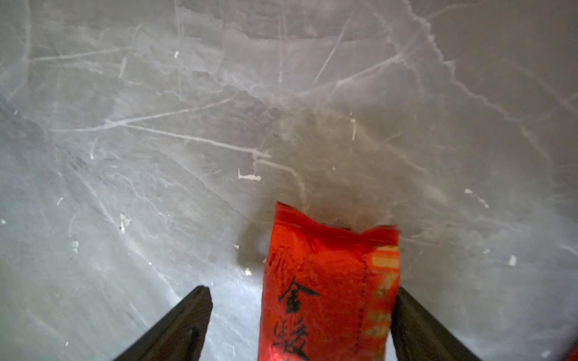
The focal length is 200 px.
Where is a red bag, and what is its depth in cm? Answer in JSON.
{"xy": [332, 269], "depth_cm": 8.2}
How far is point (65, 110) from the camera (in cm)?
12.1
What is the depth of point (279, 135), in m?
0.102
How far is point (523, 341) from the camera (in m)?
0.094
